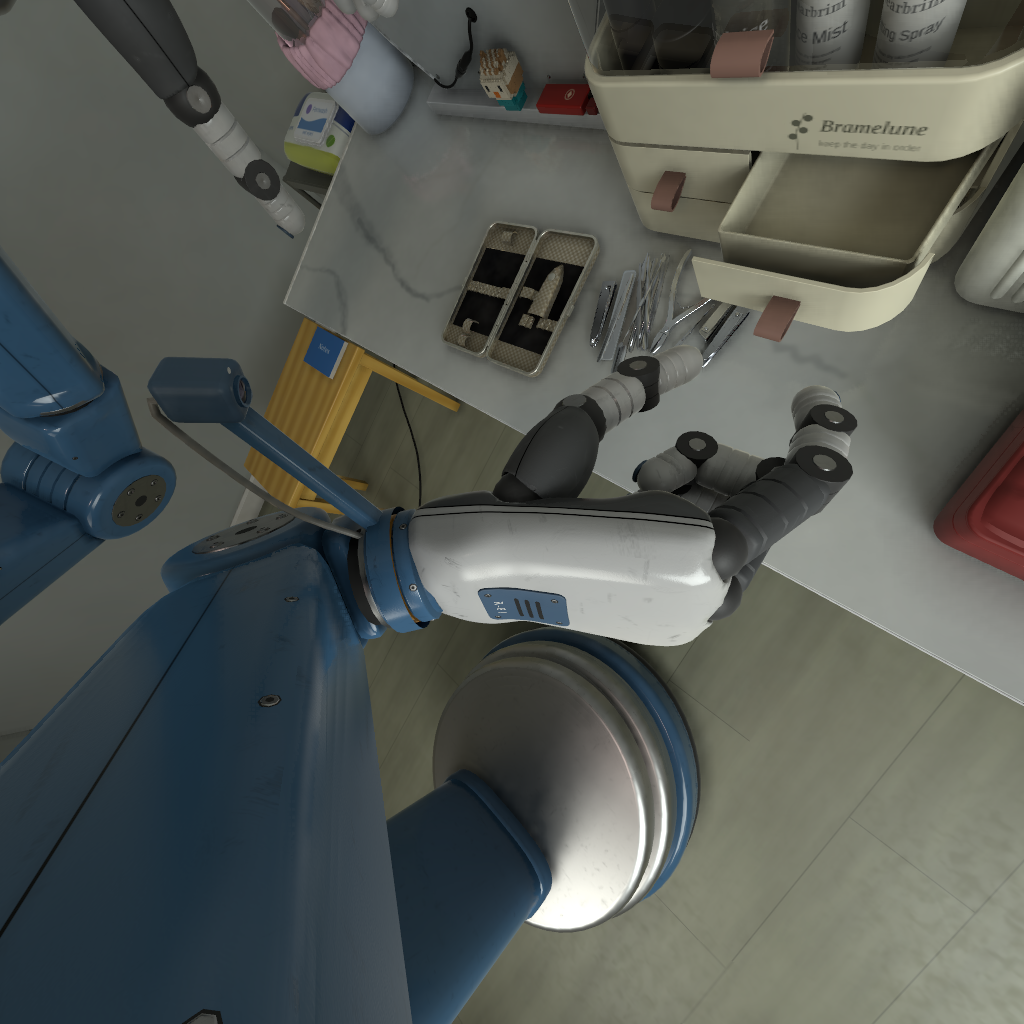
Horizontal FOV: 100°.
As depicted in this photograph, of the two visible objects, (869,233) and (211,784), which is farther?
(869,233)

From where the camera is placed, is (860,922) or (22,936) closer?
(22,936)

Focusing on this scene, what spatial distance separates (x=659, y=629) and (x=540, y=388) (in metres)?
0.332

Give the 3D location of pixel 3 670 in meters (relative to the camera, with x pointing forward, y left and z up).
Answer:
(1.674, 1.979, -0.617)

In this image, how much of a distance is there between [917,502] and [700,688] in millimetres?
857

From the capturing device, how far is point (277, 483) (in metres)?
1.245

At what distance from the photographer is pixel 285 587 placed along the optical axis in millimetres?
147

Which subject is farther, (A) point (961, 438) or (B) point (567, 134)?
(B) point (567, 134)

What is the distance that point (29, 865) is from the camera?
0.209 feet

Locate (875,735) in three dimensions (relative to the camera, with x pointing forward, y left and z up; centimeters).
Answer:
(85.1, -71.9, -44.2)

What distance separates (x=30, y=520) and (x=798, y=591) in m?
1.231

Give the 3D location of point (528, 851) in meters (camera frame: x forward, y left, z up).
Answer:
(0.850, -0.033, -0.671)

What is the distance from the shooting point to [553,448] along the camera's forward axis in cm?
19.1

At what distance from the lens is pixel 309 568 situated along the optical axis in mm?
168

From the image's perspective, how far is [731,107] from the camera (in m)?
0.255

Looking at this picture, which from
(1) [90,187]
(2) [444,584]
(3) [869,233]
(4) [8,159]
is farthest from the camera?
(1) [90,187]

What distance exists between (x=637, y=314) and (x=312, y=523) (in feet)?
1.170

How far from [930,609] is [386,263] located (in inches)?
28.08

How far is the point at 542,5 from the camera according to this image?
394 mm

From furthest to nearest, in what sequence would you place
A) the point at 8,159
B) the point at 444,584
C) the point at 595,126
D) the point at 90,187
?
1. the point at 90,187
2. the point at 8,159
3. the point at 595,126
4. the point at 444,584

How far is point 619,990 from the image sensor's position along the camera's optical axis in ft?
3.401

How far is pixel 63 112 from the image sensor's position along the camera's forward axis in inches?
45.27

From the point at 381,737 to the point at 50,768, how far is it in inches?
65.64
